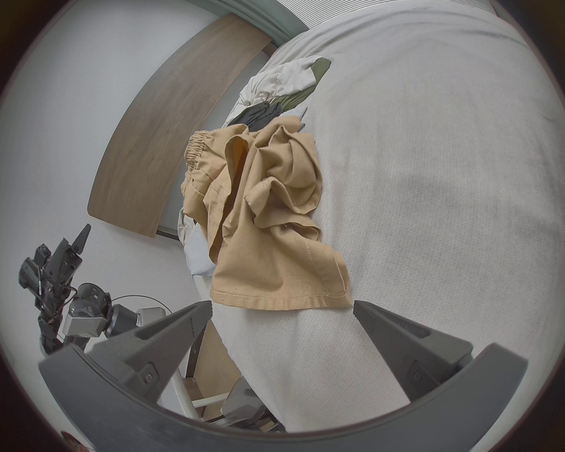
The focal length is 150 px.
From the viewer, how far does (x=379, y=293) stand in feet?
0.329

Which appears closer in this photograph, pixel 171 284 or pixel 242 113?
pixel 242 113

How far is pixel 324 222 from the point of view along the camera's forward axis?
0.504ft

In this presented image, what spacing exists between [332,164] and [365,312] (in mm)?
153

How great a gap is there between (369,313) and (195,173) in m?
0.275

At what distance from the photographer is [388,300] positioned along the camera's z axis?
94 millimetres

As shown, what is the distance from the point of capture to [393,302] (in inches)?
3.58

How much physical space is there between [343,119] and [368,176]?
10.3 centimetres

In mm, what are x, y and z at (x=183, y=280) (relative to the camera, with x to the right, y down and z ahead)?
(-628, 344, 832)

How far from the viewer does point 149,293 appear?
698 millimetres

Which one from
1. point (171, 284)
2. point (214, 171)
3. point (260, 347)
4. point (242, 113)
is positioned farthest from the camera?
point (171, 284)

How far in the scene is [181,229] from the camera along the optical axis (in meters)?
0.604

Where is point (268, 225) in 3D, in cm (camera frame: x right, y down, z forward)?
(-1.4, -0.1, 15.0)

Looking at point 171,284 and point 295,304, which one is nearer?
point 295,304

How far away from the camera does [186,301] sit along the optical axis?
0.866 m

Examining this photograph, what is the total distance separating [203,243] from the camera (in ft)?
0.961

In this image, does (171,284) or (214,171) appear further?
(171,284)

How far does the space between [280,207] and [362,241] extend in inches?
3.31

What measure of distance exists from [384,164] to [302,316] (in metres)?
0.167

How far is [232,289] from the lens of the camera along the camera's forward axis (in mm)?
137

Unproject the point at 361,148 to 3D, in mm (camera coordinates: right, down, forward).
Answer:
(87, -86, 145)

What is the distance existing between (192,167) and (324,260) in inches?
9.82

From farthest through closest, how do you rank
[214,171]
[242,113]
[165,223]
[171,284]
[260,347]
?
[171,284], [165,223], [242,113], [214,171], [260,347]
